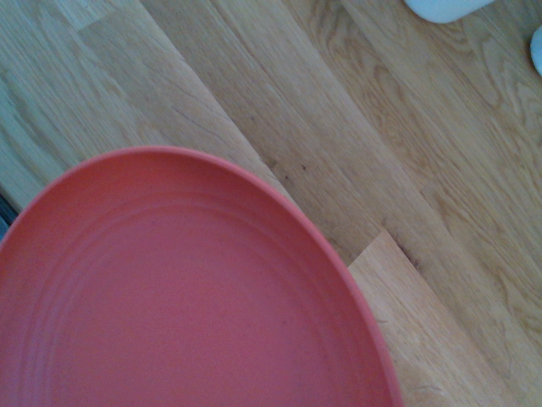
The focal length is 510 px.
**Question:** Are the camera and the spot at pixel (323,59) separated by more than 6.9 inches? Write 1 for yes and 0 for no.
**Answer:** 1

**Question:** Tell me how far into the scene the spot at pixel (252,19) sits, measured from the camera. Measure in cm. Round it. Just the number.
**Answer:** 41

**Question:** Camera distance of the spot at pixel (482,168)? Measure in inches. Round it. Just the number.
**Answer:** 19

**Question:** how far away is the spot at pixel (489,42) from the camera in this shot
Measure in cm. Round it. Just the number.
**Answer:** 51

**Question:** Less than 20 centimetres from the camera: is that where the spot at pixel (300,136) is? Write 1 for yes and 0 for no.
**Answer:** 0

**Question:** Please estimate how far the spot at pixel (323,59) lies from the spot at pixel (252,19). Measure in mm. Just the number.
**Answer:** 67

